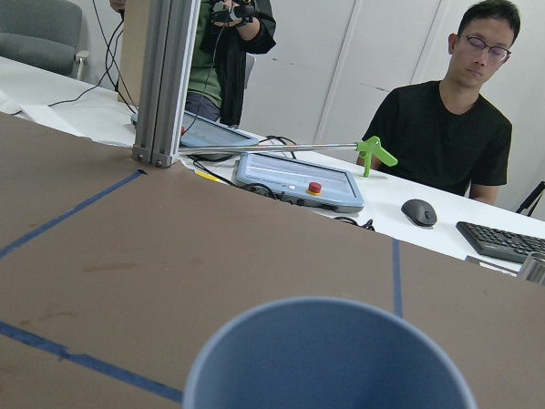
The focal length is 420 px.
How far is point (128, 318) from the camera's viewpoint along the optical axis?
371mm

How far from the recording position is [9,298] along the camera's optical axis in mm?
358

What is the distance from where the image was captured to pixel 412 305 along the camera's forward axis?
496 mm

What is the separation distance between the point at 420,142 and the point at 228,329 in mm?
1342

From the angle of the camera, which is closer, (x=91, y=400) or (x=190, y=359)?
(x=91, y=400)

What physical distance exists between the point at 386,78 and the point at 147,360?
7.587ft

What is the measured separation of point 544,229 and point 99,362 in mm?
1250

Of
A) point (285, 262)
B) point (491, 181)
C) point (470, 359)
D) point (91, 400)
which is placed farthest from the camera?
point (491, 181)

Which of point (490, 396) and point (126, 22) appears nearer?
point (490, 396)

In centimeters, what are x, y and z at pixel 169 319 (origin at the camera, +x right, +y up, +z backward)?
(-9.3, -10.4, -38.2)

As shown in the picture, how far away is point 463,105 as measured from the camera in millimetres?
1404

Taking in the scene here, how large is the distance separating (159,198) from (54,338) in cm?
27.7

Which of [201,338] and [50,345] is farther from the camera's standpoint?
[201,338]

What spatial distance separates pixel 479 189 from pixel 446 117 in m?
0.283

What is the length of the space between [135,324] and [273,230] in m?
0.258

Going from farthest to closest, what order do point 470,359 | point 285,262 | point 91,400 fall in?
point 285,262 > point 470,359 > point 91,400

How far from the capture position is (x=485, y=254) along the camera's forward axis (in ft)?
3.043

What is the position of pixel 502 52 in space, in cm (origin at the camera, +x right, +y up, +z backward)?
(70.8, 46.9, -128.6)

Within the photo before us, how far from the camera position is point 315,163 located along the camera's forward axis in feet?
3.665

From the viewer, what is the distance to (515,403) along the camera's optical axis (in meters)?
0.388

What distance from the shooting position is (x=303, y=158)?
118.3 centimetres

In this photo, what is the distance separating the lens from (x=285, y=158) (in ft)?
3.614

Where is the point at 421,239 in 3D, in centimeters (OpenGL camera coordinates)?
(32.9, -7.6, -92.4)
